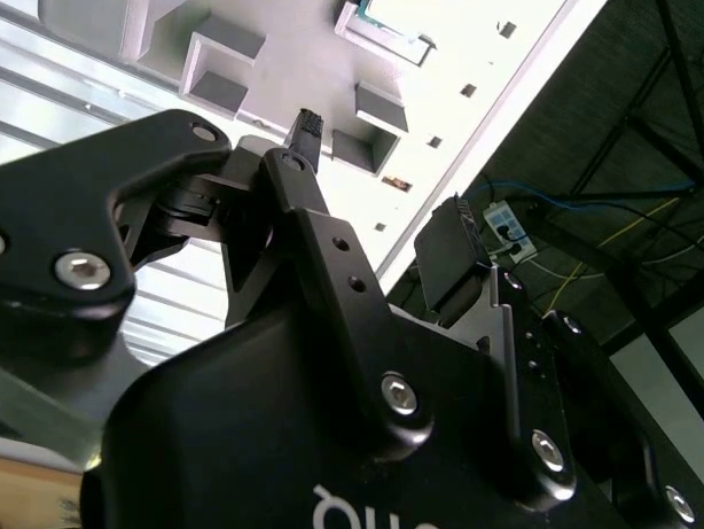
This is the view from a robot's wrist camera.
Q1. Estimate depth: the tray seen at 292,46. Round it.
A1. The depth is 11 in.

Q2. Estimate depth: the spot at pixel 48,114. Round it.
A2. The depth is 12 in.

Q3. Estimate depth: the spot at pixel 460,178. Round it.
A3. The depth is 13 in.

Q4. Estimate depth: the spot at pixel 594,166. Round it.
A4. The depth is 49 in.

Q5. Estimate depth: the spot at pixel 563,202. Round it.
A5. The depth is 49 in.

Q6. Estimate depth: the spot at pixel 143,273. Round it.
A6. The depth is 15 in.

